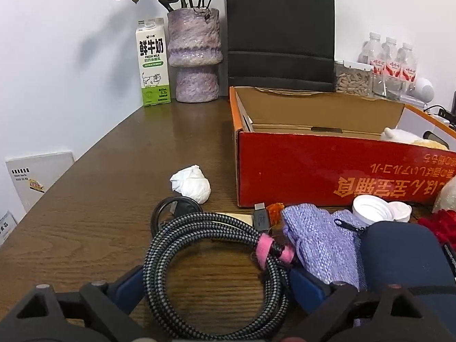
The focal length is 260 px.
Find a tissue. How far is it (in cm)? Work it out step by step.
Pixel: (188, 182)
Edges: (180, 170), (202, 203)
Span in the image = sqrt((202 - 180)**2 + (203 - 170)**2) = 40 px
Real span ~ 3.9 cm
Depth = focal length * real span / span in the image = 260 * 3.9 / 40 = 25.4 cm
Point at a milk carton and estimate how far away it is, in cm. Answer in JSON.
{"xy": [150, 32], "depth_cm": 50.5}
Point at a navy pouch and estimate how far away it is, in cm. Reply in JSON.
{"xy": [405, 255], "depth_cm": 12.9}
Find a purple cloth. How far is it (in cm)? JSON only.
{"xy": [327, 250], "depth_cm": 14.1}
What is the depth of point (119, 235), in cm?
21.1
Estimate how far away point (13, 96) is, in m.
0.682
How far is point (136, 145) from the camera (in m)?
0.380
